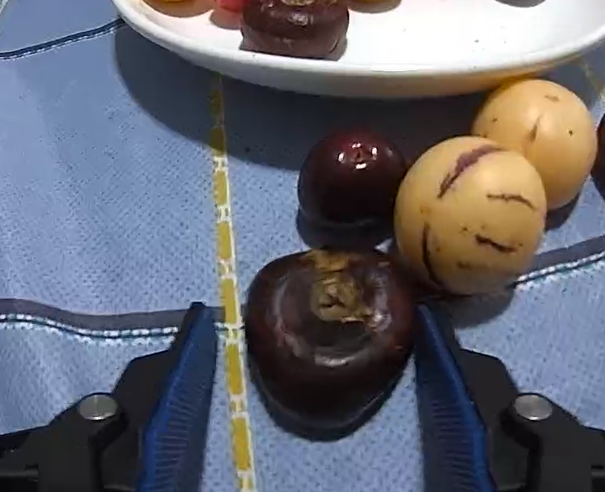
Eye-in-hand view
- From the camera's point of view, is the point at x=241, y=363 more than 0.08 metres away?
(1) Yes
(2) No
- 1
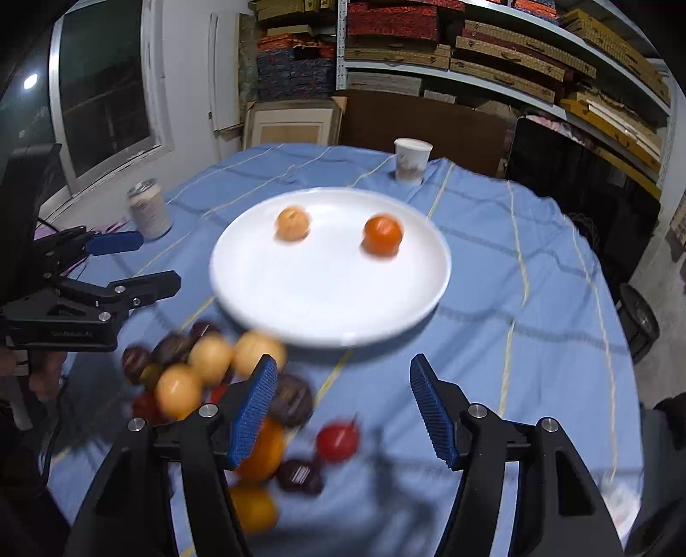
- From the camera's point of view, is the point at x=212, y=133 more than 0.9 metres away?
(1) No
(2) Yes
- 2
